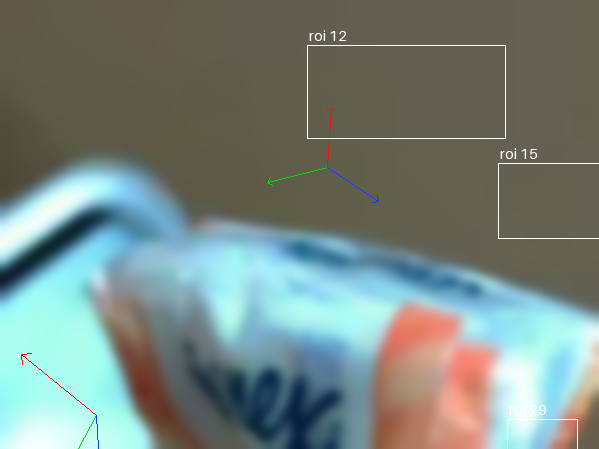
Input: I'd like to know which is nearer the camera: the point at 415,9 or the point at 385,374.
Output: The point at 385,374
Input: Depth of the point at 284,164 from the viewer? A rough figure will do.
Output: Approximately 273mm
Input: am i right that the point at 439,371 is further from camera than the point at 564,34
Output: No
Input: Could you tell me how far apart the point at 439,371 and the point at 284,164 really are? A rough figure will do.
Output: Approximately 209mm
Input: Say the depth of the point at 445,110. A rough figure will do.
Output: Approximately 253mm
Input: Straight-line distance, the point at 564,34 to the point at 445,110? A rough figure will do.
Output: Approximately 39mm
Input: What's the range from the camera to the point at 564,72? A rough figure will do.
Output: Approximately 240mm
